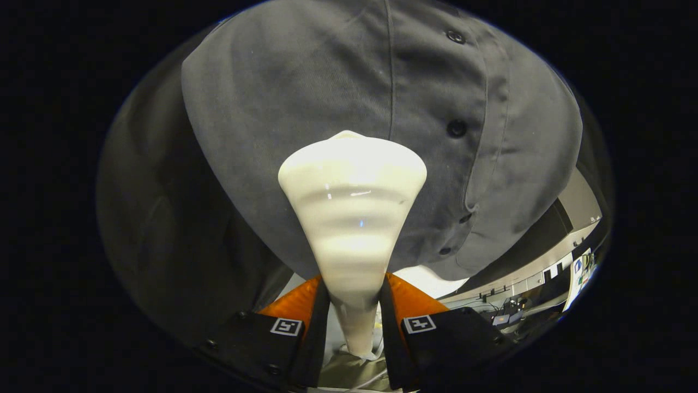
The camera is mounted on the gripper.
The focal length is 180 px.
Operator: What's the distance from my viewpoint to the hanging grey shirt at 305,87?
Robot: 9 cm.
Operator: If I'm looking through this camera, how far away is point 337,150?
Robot: That's 11 cm.
Operator: Guess how far point 470,155 is from the lens.
Robot: The depth is 11 cm.
